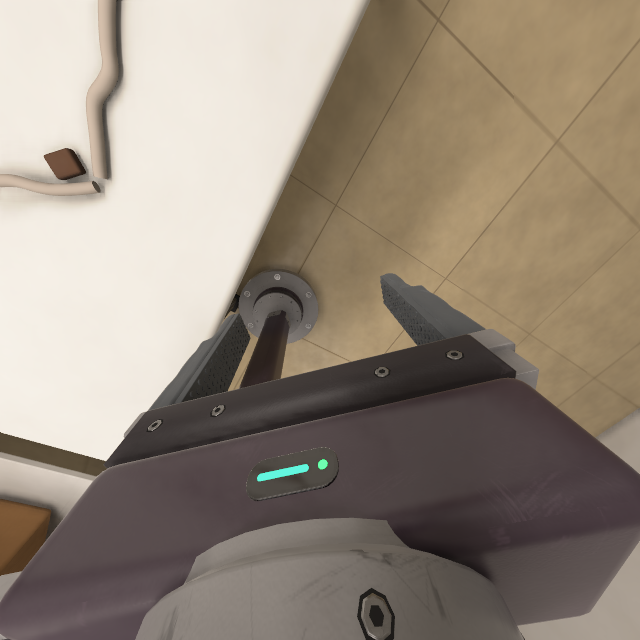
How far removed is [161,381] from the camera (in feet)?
1.284

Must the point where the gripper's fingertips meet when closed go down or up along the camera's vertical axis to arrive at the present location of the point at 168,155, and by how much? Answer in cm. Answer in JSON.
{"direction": "up", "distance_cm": 17.4}

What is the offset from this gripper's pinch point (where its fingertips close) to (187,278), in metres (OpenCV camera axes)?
(-0.174, -0.047, 0.135)

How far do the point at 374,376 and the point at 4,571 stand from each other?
1526 mm

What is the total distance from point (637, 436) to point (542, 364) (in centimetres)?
87.5

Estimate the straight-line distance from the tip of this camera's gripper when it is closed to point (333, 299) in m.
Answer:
0.930

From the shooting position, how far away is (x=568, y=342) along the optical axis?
1.269m

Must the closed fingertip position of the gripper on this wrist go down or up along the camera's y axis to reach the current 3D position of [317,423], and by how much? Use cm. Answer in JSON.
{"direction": "down", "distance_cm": 3.4}

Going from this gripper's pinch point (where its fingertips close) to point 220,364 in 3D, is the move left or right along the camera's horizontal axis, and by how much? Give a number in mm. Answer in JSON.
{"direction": "left", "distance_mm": 51}

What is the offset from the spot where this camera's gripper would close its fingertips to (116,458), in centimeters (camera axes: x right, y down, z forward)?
(-5.0, 4.7, -12.1)

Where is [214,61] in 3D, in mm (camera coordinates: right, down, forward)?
(-104, -254, 231)

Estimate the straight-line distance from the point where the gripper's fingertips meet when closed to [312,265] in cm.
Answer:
88.3

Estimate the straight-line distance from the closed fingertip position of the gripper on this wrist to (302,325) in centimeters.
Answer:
92.7

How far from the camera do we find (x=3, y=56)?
0.224m

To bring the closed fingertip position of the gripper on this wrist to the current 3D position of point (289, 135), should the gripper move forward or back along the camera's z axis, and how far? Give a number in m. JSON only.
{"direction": "forward", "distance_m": 0.073}

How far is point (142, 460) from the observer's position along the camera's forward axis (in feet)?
0.201

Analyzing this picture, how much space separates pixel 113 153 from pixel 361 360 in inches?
14.20

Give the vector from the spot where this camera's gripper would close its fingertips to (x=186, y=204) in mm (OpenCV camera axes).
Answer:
(-154, -130, 98)

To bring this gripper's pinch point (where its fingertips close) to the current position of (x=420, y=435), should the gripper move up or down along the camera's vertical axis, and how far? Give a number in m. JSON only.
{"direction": "down", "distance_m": 0.032}

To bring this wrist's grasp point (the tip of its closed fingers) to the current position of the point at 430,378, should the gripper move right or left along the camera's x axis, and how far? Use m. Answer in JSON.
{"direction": "right", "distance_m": 0.035}
